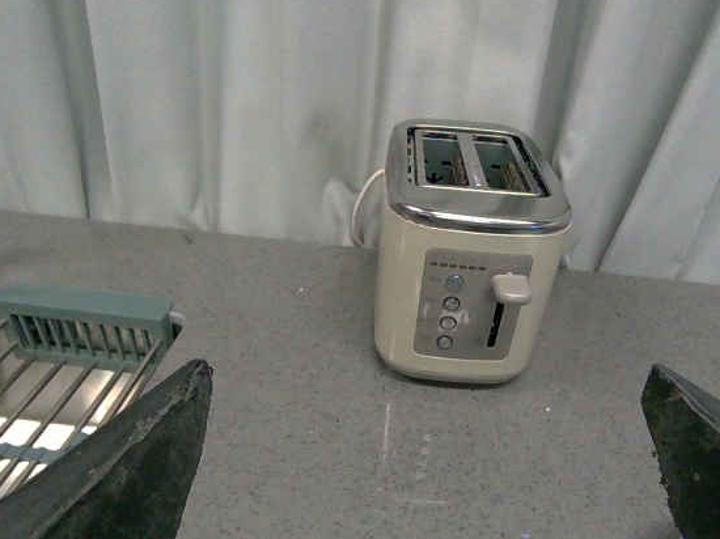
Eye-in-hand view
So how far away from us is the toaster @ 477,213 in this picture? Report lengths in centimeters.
Around 39.4 centimeters
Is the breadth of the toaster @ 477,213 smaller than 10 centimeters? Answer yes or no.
No
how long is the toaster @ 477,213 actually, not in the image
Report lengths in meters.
Around 0.266 meters
